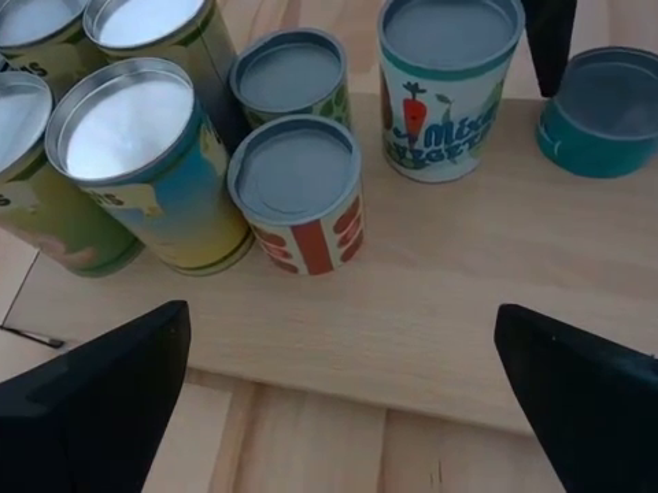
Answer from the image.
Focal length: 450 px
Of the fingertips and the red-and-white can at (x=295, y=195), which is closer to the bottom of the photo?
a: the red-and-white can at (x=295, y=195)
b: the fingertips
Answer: b
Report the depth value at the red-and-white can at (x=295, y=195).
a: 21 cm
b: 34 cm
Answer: a
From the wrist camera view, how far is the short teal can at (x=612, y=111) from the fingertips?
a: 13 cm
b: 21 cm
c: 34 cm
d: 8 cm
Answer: b
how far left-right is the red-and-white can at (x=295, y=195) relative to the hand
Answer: 2 cm to the left
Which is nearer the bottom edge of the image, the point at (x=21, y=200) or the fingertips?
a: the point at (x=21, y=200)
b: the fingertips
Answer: b
